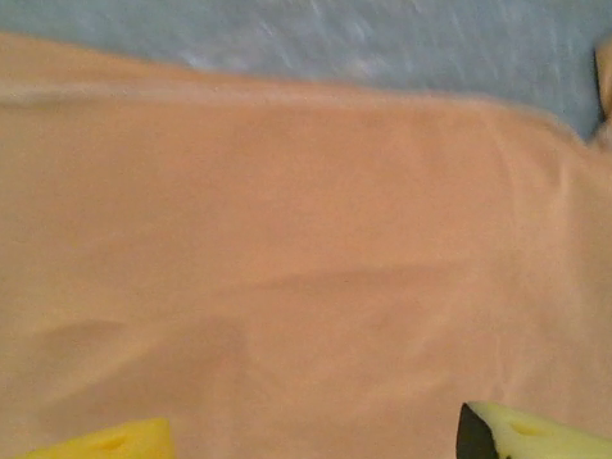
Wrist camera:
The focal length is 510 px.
Which object, pixel (289, 177) or pixel (530, 110), has more distance to the camera?
[A] pixel (289, 177)
[B] pixel (530, 110)
[B] pixel (530, 110)
how far between pixel (116, 18) and pixel (535, 85)
[A] 11.6 centimeters
[B] 16.3 centimeters
[C] 22.8 centimeters
[C] 22.8 centimeters
What distance separates pixel (137, 94) from the camera?
[A] 127.8 centimeters
[B] 21.9 centimeters
[C] 39.4 centimeters
[D] 71.0 centimeters
[B] 21.9 centimeters
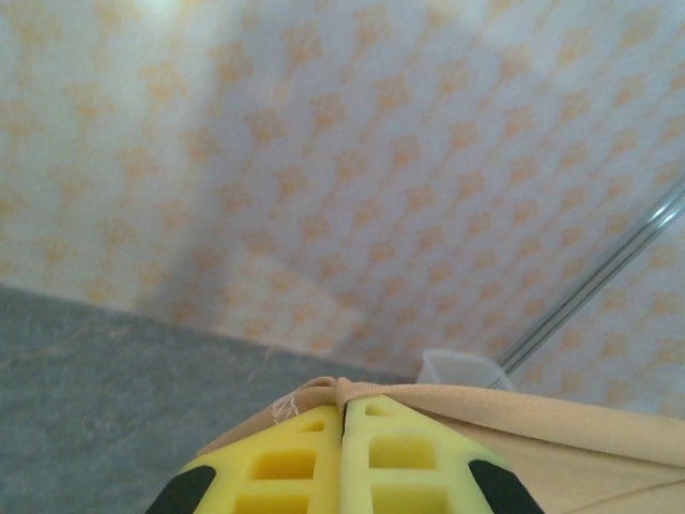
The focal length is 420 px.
Which object, pixel (264, 346) or pixel (259, 238), has more distance to the camera?
[A] pixel (259, 238)
[B] pixel (264, 346)
[B] pixel (264, 346)
how far between pixel (587, 292) and pixel (238, 411)
[A] 53.5 centimeters
[B] 76.6 centimeters
[C] 37.3 centimeters
[B] 76.6 centimeters
What distance separates pixel (657, 35) from the camera?
[A] 92.5 centimeters
[B] 41.7 centimeters
[C] 137.6 centimeters
[D] 62.1 centimeters
[D] 62.1 centimeters
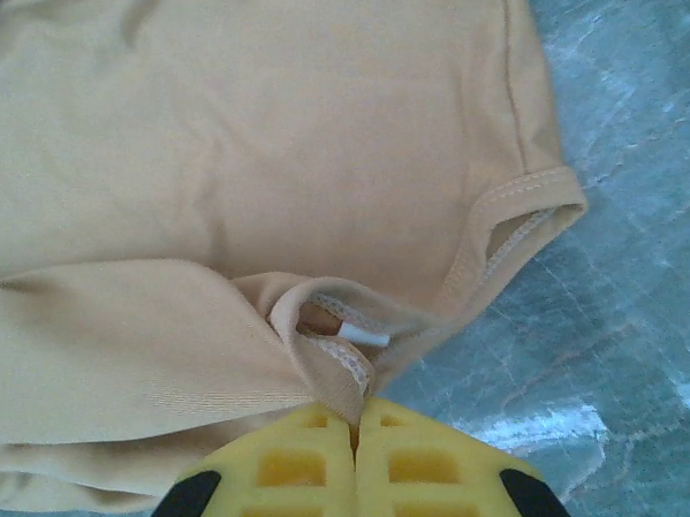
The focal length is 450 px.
Which object, pixel (467, 296) or pixel (356, 466), has more distance to the camera?
[A] pixel (467, 296)
[B] pixel (356, 466)
[A] pixel (467, 296)
how far between pixel (467, 296) and pixel (258, 259)
[A] 34.3 centimeters
[B] 5.2 centimeters
[C] 18.3 centimeters
[D] 9.7 centimeters
[D] 9.7 centimeters
What distance separates pixel (541, 461) from the camera?
[A] 17.8 centimeters
[B] 31.2 centimeters
[A] 17.8 centimeters
